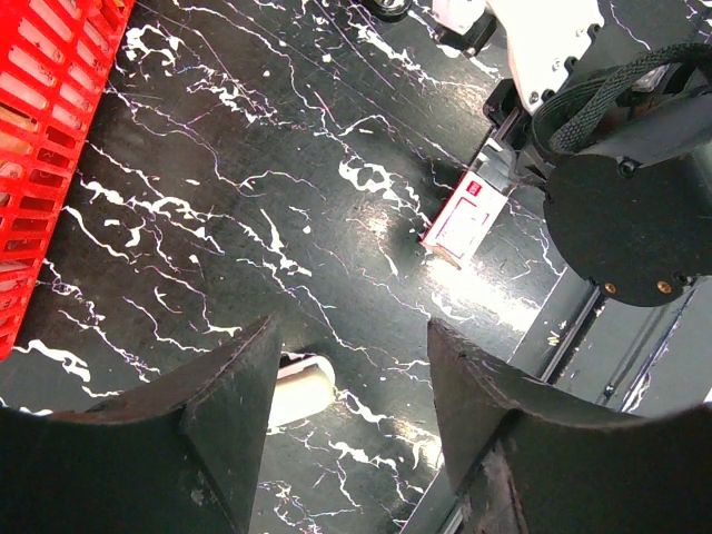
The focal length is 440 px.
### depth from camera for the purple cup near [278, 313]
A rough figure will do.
I can't spot any purple cup.

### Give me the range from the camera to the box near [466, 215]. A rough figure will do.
13 inches

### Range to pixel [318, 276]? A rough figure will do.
14 inches

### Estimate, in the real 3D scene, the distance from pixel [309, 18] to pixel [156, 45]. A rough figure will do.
5 inches

